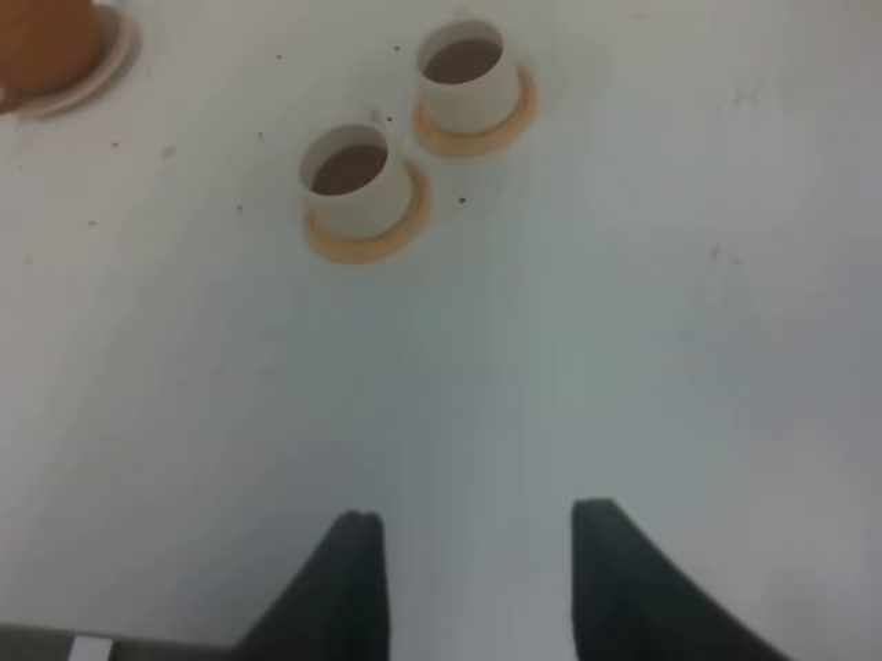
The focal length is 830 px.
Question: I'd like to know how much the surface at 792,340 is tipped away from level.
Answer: 0°

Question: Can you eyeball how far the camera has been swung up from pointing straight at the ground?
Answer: 36°

